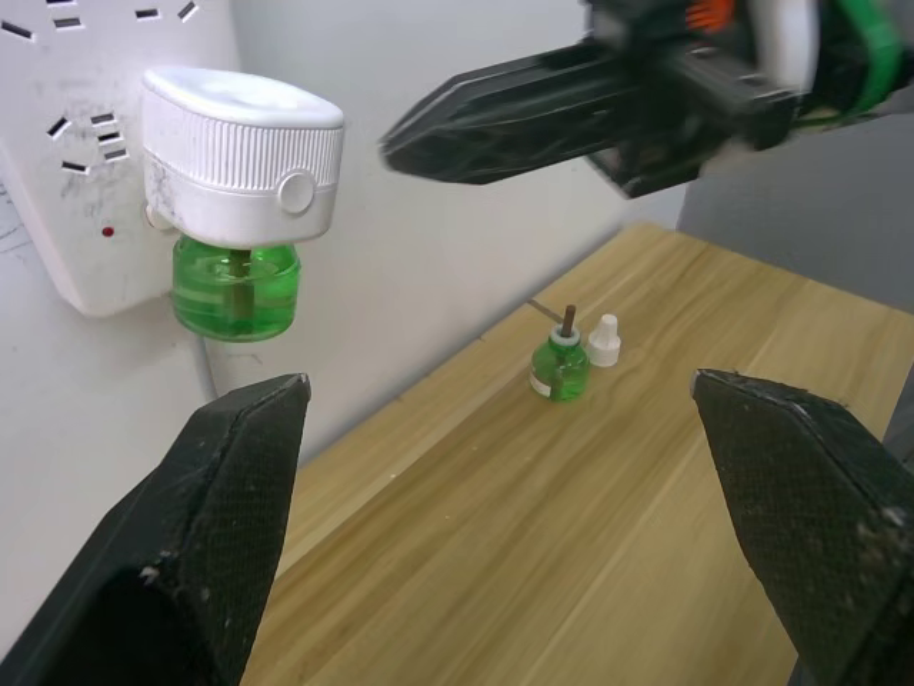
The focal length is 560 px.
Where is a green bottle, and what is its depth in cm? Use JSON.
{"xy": [236, 296], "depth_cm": 17.0}
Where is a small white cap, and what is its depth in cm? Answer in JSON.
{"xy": [604, 343], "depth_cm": 46.1}
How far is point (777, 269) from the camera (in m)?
0.576
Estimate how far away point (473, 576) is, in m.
0.342
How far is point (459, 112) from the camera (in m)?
0.145
